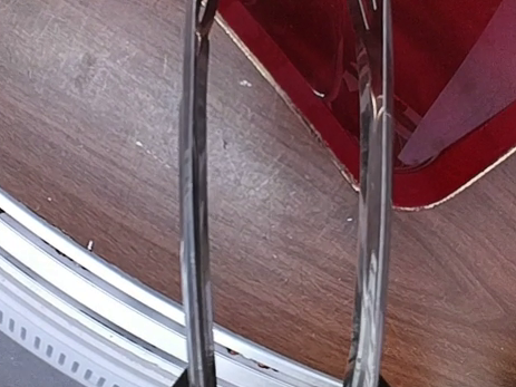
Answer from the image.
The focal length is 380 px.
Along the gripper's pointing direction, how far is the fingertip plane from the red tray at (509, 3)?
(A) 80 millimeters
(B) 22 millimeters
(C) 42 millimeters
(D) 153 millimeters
A
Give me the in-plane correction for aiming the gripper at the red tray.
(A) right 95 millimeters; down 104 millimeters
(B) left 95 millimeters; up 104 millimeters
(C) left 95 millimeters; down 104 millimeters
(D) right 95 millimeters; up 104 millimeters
D
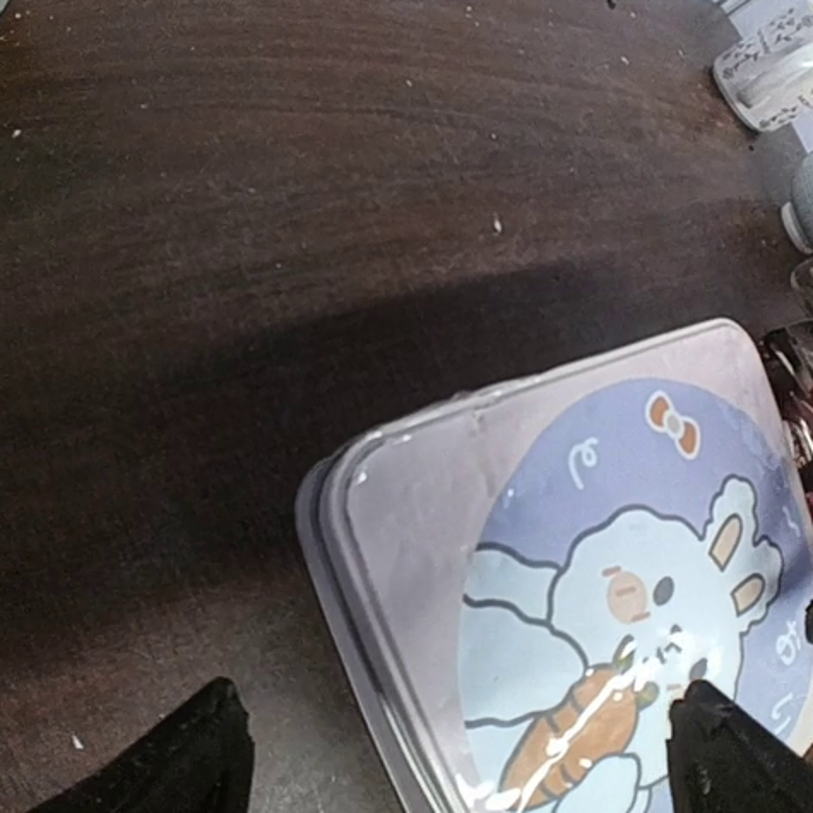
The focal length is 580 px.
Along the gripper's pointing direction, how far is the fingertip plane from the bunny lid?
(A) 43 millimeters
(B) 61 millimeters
B
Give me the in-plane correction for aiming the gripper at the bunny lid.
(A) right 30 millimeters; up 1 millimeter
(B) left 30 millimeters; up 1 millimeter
A
